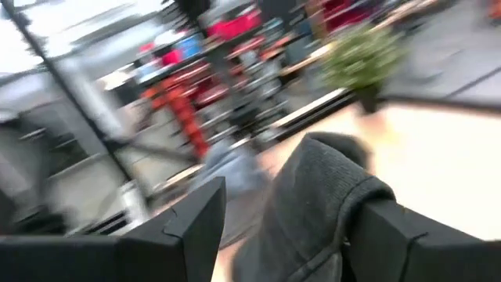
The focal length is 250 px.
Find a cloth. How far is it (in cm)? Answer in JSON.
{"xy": [232, 164], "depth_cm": 42.5}
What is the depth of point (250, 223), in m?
0.445
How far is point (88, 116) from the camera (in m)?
0.613
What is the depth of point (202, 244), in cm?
7.2
